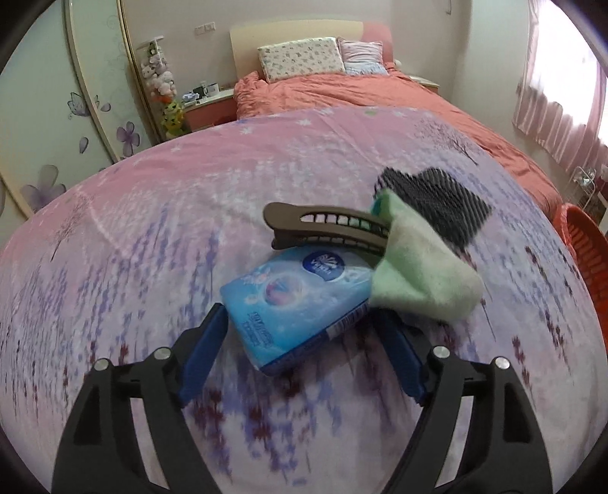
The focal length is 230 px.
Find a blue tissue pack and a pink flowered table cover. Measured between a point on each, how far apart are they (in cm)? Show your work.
Blue tissue pack: at (307, 295), depth: about 10.4 cm
Pink flowered table cover: at (125, 263), depth: about 15.1 cm
Difference across the image: about 14.8 cm
Depth difference = 15.1 - 10.4 = 4.7 cm
Straight-line distance = sqrt(difference across the image^2 + depth difference^2) = sqrt(14.8^2 + 4.7^2) = 15.5 cm
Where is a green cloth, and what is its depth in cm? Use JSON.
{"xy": [418, 276], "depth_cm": 8.9}
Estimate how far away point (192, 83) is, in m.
1.44
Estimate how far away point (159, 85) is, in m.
1.22
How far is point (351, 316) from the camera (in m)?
0.10
